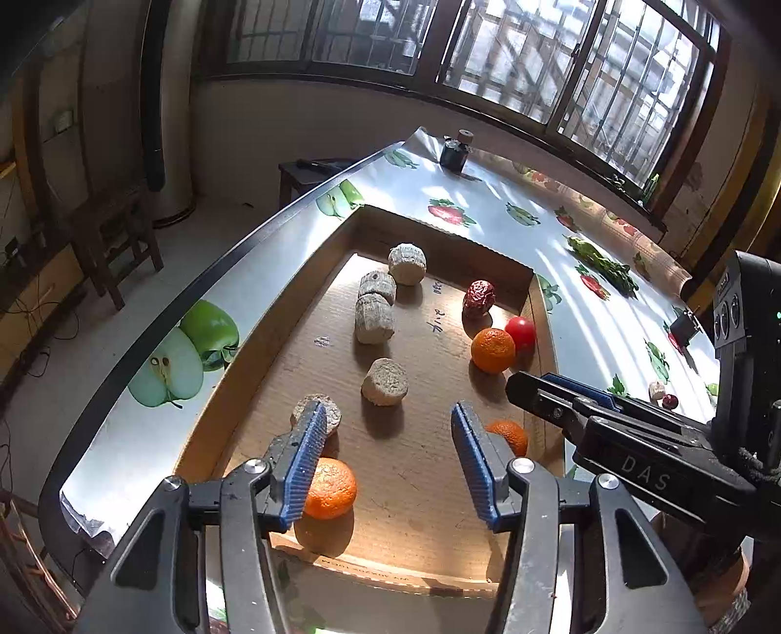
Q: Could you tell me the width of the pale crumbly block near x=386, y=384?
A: 1.1 inches
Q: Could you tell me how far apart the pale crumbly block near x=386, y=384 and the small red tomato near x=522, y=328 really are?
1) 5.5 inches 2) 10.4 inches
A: 1
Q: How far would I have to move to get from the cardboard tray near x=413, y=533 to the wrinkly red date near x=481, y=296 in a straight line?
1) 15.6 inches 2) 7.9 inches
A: 2
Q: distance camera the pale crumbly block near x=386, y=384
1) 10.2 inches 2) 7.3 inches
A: 2
